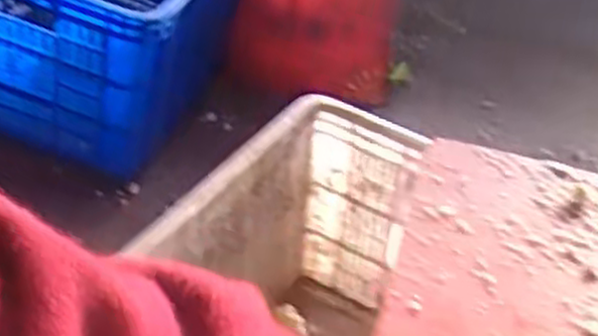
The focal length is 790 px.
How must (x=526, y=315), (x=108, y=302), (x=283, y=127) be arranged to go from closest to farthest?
(x=108, y=302) < (x=526, y=315) < (x=283, y=127)

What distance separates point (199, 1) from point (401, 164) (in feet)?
1.53

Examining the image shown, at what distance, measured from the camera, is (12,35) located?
3.303 feet

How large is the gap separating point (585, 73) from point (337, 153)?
672 millimetres

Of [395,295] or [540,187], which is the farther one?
[540,187]

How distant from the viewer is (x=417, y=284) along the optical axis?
525 millimetres

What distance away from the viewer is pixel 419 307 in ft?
1.66

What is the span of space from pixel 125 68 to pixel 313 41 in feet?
1.00

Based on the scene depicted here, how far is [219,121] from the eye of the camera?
1.24m

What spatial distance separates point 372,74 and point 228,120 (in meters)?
0.24

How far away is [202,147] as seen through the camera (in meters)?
1.25

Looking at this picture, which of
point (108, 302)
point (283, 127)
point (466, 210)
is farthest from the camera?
point (283, 127)

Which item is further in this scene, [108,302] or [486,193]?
[486,193]

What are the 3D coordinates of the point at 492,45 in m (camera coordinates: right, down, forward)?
(0.353, -0.222, 1.421)

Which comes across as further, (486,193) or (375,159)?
(375,159)

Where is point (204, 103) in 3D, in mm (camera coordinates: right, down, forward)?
(-149, -102, 1246)

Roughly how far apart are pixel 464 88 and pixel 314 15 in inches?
14.37

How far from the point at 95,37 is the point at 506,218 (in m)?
0.59

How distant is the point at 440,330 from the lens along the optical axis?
0.49 m

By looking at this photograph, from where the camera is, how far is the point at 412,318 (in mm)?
499

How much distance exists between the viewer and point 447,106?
1368 mm

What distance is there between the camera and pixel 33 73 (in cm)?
104.0

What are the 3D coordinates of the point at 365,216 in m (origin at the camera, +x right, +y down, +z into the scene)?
(0.074, 0.053, 0.884)
